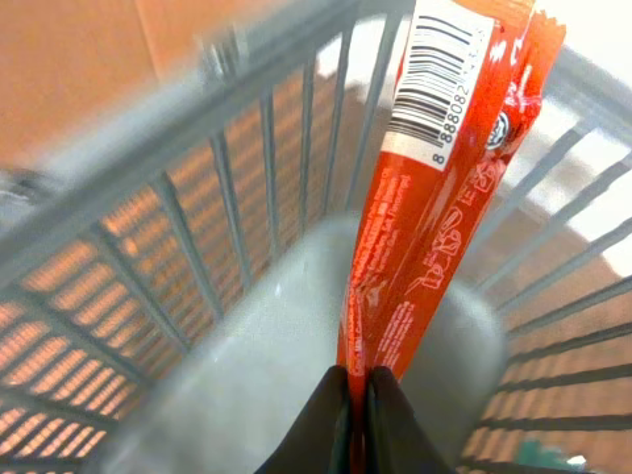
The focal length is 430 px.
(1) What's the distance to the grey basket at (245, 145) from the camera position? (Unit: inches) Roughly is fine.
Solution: Close to 10 inches.
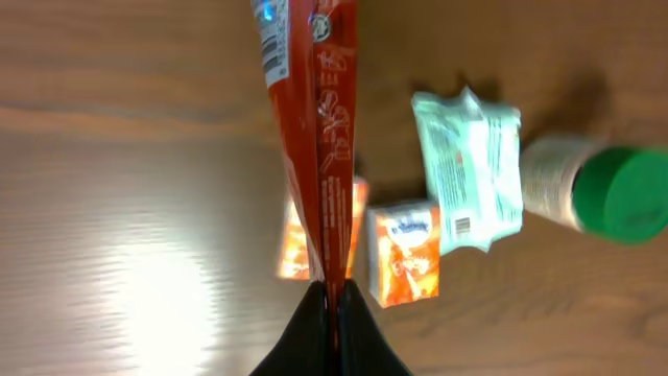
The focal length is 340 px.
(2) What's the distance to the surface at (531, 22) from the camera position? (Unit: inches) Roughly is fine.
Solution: Close to 11 inches.
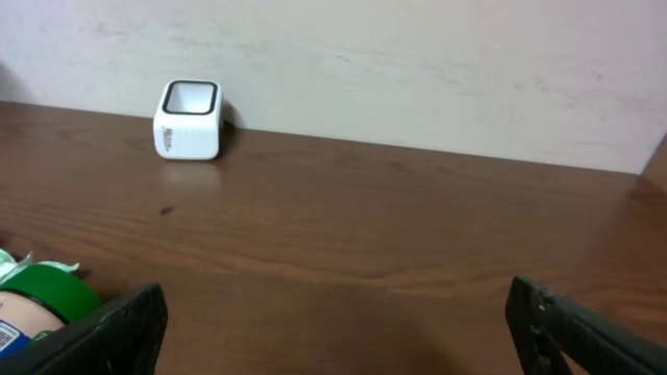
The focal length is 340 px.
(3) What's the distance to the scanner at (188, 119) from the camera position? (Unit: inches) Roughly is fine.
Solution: Close to 18 inches.
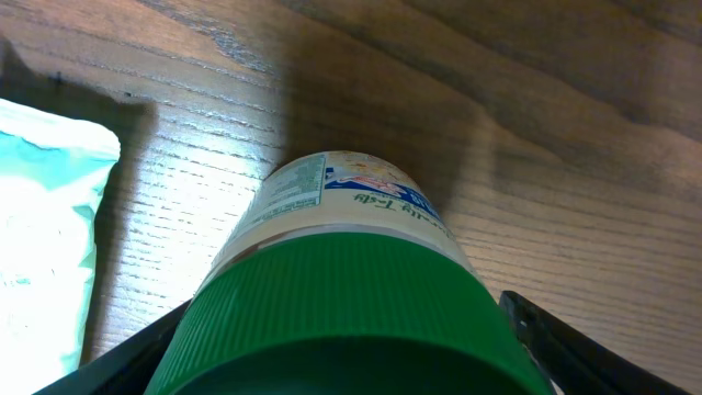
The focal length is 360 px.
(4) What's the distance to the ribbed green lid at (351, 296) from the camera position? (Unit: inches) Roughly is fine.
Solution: Close to 2 inches.
